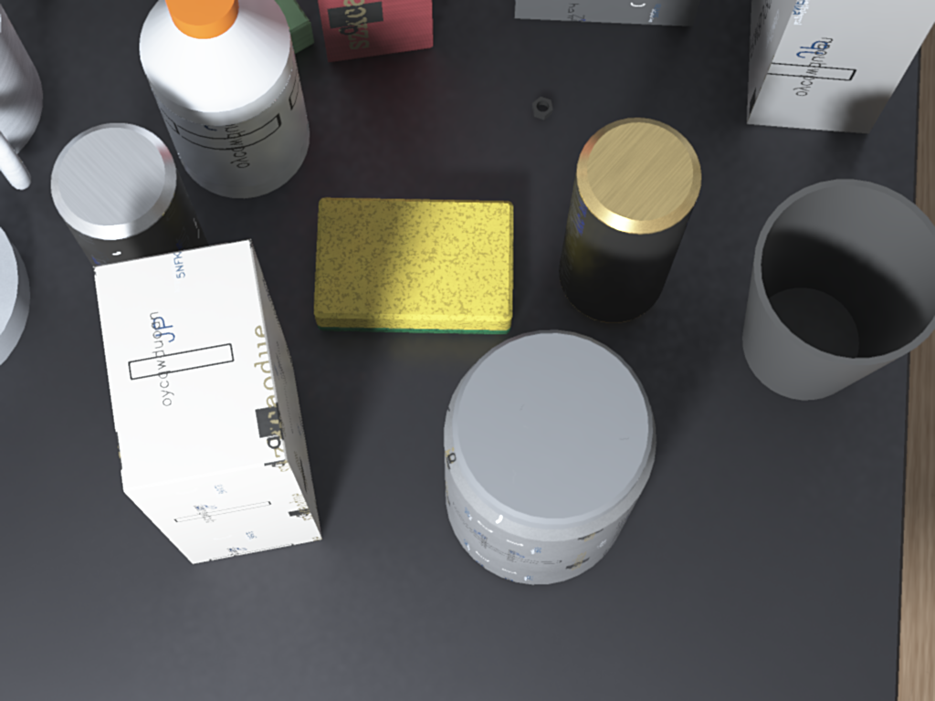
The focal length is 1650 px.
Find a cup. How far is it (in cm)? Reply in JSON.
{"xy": [838, 287], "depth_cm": 80.9}
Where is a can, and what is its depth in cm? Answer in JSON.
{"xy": [123, 195], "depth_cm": 69.2}
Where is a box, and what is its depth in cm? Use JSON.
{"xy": [206, 402], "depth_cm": 62.9}
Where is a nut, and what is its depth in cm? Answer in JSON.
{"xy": [542, 102], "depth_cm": 84.9}
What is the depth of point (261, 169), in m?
0.807
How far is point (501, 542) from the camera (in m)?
0.692
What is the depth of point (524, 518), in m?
0.647
